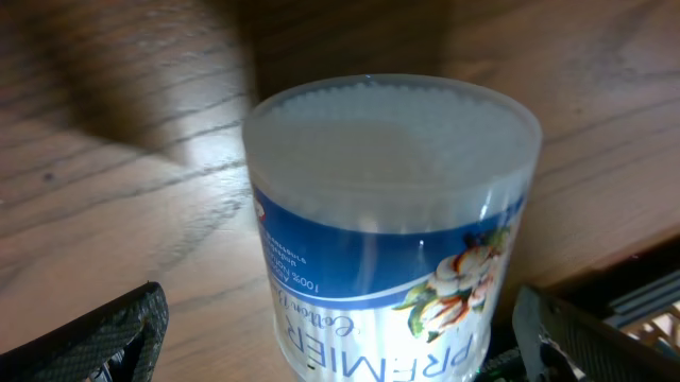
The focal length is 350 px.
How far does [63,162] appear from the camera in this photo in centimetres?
11.2

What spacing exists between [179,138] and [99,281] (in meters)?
0.074

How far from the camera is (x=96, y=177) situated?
11.8 centimetres

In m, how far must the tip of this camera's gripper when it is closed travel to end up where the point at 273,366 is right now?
0.140

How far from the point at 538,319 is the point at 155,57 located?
127 millimetres

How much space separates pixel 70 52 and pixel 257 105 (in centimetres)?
5.4

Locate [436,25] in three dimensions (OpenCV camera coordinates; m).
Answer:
(0.036, -0.059, 0.123)

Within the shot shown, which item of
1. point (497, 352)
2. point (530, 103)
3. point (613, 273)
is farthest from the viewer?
point (613, 273)

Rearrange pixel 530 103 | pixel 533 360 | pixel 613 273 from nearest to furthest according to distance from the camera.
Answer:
1. pixel 533 360
2. pixel 530 103
3. pixel 613 273

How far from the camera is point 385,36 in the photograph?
0.120 m

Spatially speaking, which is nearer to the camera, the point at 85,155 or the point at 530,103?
the point at 85,155

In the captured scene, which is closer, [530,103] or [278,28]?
[278,28]

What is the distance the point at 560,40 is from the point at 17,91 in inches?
7.57

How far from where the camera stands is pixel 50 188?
4.54 inches

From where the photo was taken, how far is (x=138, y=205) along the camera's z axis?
12.8cm

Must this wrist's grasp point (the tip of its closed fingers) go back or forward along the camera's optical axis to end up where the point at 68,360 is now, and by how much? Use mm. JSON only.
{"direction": "back", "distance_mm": 31}

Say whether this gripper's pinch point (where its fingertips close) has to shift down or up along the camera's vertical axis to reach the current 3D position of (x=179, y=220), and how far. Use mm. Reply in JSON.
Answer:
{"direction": "up", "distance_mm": 23}

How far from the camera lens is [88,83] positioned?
0.102 meters

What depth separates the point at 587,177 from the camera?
7.70 inches

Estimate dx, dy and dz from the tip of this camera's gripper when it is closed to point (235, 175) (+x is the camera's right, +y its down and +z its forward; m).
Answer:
(-0.039, -0.040, 0.038)

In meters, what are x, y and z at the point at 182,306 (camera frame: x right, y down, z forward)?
(-0.073, 0.055, 0.161)

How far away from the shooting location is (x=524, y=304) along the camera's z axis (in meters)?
0.089

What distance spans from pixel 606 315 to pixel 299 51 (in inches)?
11.71

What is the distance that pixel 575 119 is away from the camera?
0.168m

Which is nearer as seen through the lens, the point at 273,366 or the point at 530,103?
the point at 530,103

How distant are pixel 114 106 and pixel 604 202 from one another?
262 mm

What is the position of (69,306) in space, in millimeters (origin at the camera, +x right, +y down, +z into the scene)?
(-112, 49, 143)
